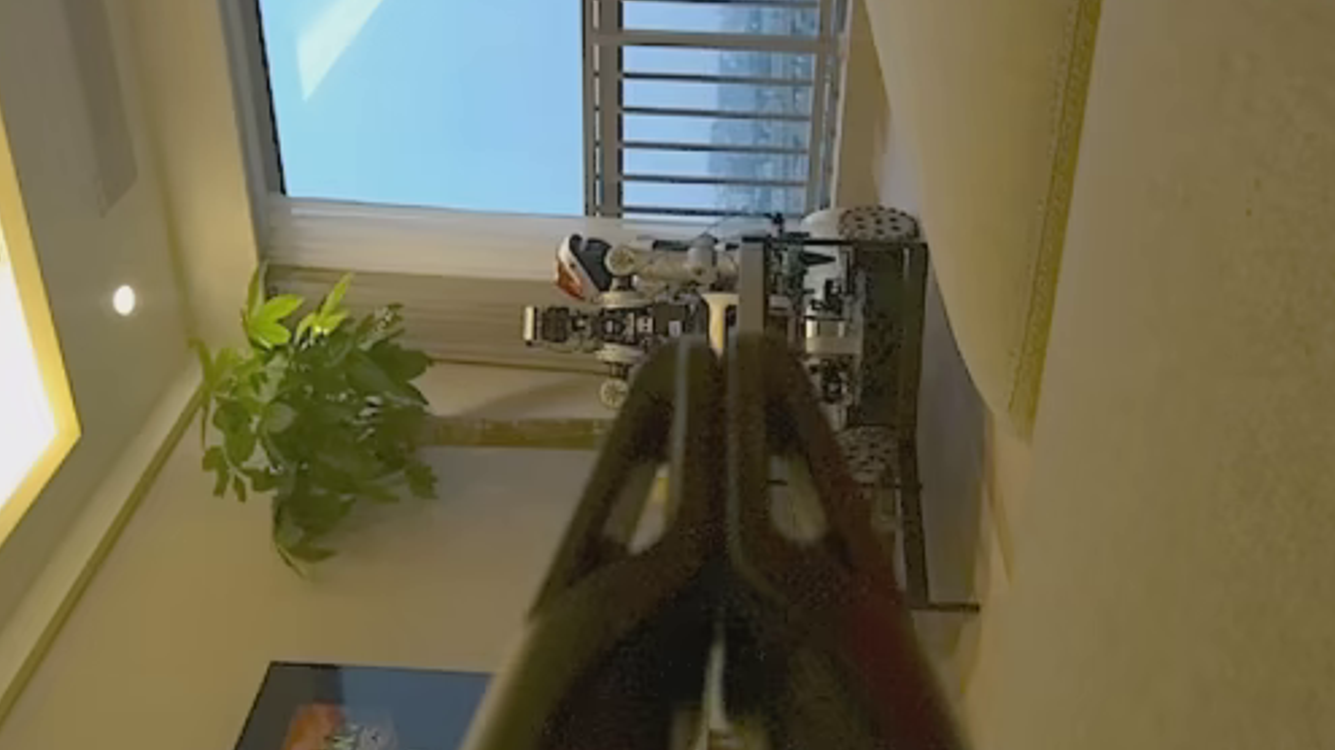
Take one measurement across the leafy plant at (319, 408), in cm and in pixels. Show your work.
True span: about 75.0 cm
Edge pixels: (319, 298), (319, 559)
Span in pixels = 559 - 298 = 261 px
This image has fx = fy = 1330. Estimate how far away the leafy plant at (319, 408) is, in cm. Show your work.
Distance from the camera = focal length * true span / span in pixels = 1330 * 75.0 / 261 = 382.2 cm
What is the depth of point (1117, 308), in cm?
36.7
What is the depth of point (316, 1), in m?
4.257
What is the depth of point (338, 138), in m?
4.489
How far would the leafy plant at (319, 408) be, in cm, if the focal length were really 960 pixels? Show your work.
Distance from the camera = focal length * true span / span in pixels = 960 * 75.0 / 261 = 275.9 cm
